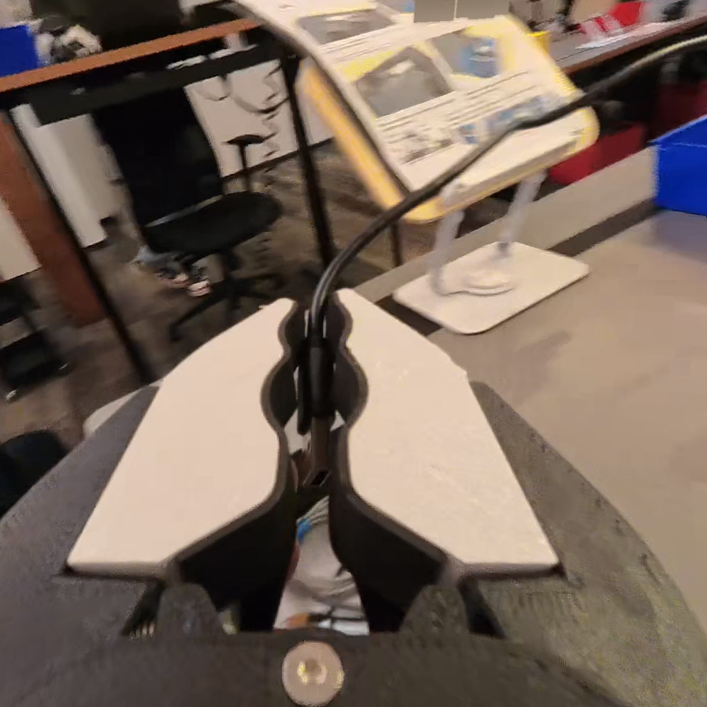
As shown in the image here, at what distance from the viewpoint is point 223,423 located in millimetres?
83

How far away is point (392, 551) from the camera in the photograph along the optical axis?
68 mm

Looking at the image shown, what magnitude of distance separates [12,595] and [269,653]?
3.4cm

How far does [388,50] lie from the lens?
1.889 ft

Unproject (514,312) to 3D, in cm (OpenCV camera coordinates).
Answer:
(19.8, -5.2, 62.3)

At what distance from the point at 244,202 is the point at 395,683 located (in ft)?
7.288

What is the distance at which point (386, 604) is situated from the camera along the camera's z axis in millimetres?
341

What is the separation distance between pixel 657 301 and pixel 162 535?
664 millimetres

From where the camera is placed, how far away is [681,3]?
2688 millimetres

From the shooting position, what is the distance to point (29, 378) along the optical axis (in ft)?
6.995

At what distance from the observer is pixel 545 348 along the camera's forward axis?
0.566 m

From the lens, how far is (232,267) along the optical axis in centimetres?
212.4

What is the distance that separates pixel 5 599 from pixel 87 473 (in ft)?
0.065

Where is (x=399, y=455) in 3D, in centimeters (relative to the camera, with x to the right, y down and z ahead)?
(0.7, 1.6, 8.0)

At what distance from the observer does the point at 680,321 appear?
0.565 m

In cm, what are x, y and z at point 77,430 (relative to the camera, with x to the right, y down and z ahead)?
(-111.2, 30.8, 185.9)

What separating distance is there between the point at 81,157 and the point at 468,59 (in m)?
3.904

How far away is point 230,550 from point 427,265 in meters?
0.738
